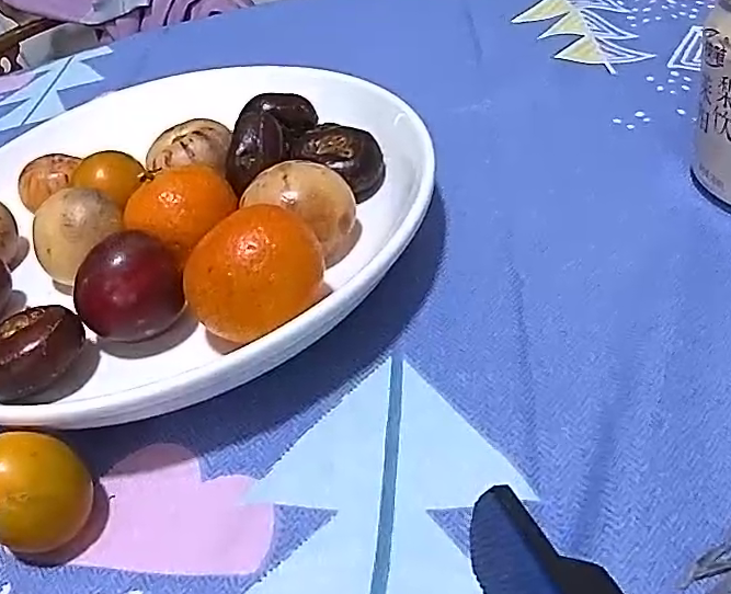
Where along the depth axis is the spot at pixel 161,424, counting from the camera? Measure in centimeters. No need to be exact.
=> Around 22cm.
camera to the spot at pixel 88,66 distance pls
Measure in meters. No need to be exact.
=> Around 0.50m.
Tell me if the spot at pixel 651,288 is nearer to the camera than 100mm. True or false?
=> False.
